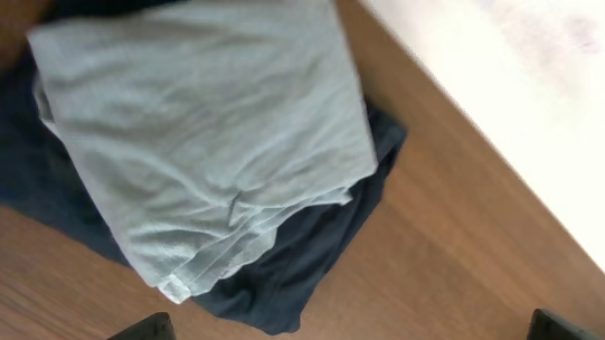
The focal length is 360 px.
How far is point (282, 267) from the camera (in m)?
0.314
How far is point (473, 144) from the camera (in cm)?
45.9
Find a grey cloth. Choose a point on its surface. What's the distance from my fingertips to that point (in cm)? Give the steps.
Where the fingertips would meet: pixel (351, 330), depth: about 9.5 cm
Grey cloth: pixel (200, 100), depth: about 23.2 cm
Ahead = object depth - fingertip depth = 23.2 - 9.5 = 13.7 cm
Right of the fingertips: about -9.8 cm
Down from the fingertips: about -9.9 cm
Straight-line distance = sqrt(ahead^2 + right^2 + down^2) = sqrt(13.7^2 + (-9.8)^2 + (-9.9)^2) = 19.5 cm
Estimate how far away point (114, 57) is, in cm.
20.8
